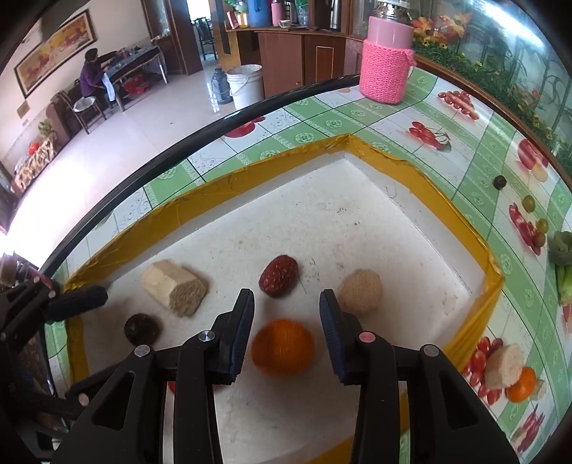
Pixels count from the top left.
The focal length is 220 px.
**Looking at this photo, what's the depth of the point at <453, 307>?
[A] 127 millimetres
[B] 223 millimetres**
[A] 127 millimetres

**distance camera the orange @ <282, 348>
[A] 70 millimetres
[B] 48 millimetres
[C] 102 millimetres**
[C] 102 millimetres

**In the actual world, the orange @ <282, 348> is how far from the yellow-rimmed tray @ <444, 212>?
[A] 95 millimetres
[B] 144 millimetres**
[B] 144 millimetres

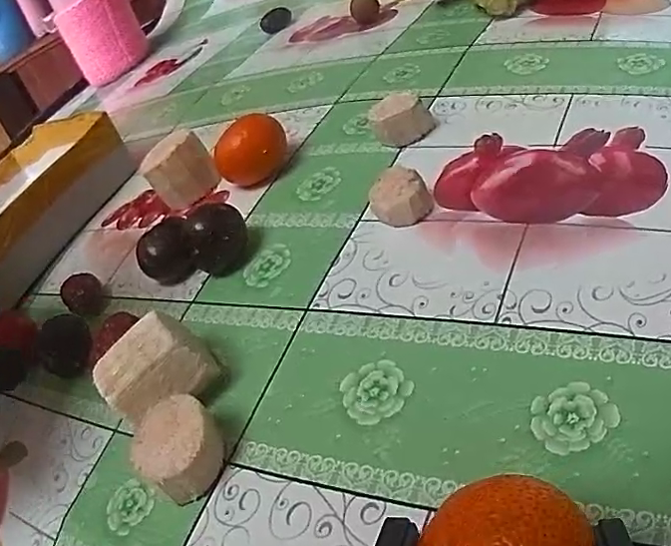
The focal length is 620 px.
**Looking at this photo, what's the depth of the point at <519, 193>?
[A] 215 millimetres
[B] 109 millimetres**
[A] 215 millimetres

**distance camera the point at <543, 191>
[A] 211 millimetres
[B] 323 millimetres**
[A] 211 millimetres

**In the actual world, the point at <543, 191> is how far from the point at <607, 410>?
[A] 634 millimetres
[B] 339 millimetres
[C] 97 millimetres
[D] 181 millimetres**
[C] 97 millimetres

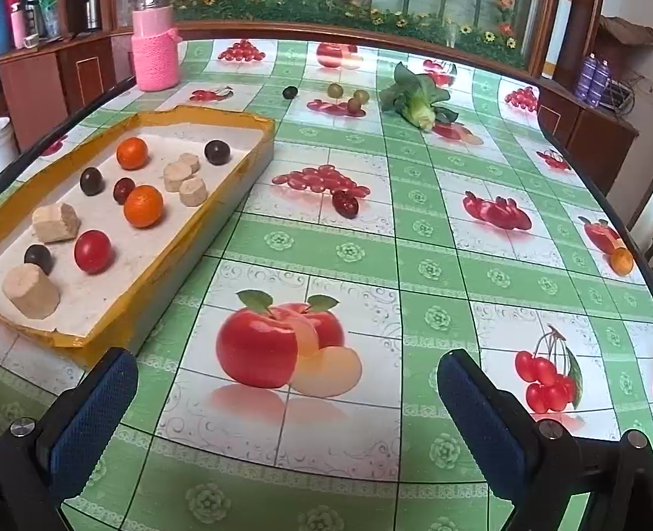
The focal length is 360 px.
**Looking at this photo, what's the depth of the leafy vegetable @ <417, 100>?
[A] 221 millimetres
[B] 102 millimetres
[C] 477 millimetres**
[C] 477 millimetres

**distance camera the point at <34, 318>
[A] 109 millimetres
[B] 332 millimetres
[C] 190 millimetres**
[C] 190 millimetres

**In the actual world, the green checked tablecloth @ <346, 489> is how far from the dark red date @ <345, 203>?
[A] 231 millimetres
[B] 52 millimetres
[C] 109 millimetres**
[A] 231 millimetres

